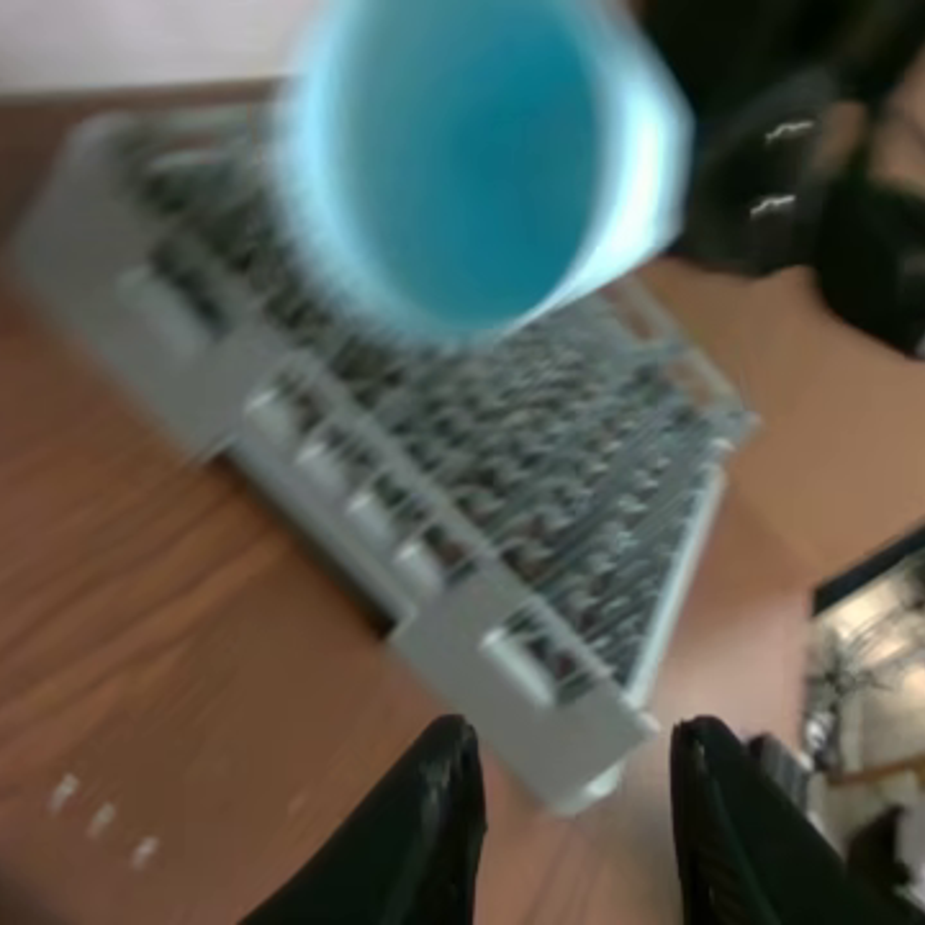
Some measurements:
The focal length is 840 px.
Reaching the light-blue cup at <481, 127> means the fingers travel 22 mm left, 58 mm up and 132 mm forward.
